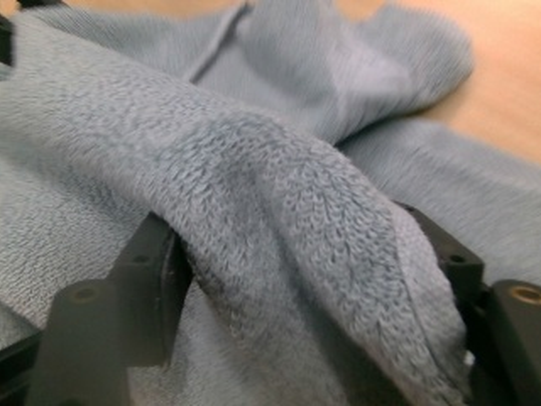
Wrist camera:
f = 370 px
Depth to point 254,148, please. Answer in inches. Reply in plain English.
The camera sees point 254,148 at a depth of 3.4 in.
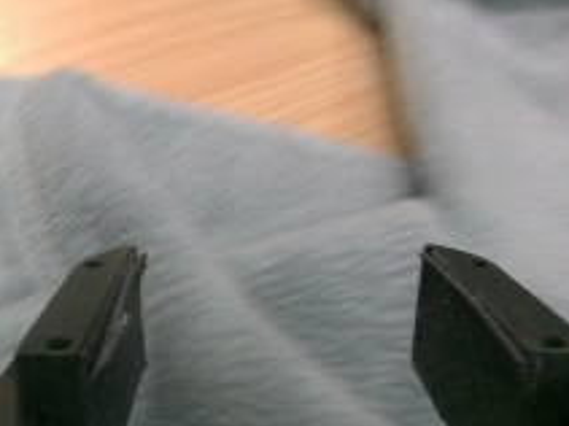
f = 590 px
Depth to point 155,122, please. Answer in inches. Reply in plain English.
The camera sees point 155,122 at a depth of 8.2 in.
